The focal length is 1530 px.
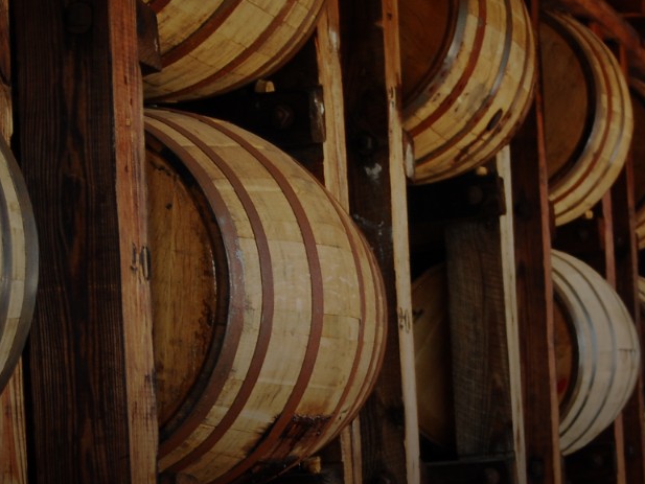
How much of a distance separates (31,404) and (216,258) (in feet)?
1.51

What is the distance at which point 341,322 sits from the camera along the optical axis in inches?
118

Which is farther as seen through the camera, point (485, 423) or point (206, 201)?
point (485, 423)

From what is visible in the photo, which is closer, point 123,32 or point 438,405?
point 123,32

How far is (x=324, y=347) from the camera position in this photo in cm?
296

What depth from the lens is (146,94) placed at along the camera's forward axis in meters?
3.32

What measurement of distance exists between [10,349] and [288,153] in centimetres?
179

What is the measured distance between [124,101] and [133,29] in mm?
140

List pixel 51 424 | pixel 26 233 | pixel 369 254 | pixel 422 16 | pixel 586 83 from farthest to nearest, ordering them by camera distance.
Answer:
pixel 586 83, pixel 422 16, pixel 369 254, pixel 51 424, pixel 26 233

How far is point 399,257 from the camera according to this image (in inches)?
162

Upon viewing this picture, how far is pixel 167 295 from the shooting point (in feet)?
9.26

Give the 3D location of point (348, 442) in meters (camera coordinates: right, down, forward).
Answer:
(0.06, 0.48, 3.66)

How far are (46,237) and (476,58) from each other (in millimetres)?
2245

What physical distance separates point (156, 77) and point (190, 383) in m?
0.77

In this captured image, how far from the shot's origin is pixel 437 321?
5.15 m

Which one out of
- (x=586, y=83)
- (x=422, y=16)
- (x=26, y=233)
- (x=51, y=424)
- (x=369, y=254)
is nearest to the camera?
(x=26, y=233)

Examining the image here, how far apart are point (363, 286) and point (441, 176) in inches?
69.8

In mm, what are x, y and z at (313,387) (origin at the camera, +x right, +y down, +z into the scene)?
(-18, 282, 2959)

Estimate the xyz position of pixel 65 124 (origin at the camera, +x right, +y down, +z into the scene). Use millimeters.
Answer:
(-424, -193, 2513)

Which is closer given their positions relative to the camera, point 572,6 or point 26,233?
point 26,233

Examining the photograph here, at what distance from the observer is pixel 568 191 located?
6138mm

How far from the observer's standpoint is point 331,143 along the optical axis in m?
3.76

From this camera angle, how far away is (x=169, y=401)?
9.16ft
